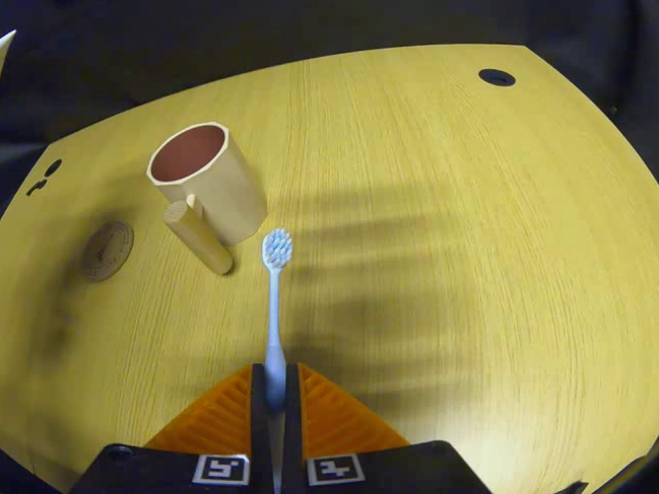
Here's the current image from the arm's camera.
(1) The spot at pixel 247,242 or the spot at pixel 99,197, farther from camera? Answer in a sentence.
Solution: The farther one is the spot at pixel 99,197.
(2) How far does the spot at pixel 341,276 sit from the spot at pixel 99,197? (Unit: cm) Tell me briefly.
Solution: Straight line: 38.8 cm.
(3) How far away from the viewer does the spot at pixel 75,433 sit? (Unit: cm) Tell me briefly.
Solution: About 20.4 cm from the camera.
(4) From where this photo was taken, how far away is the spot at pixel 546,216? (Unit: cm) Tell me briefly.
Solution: Looks like 25.1 cm.
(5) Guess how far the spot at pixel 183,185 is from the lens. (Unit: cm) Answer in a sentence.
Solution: The camera is 22.2 cm from the spot at pixel 183,185.
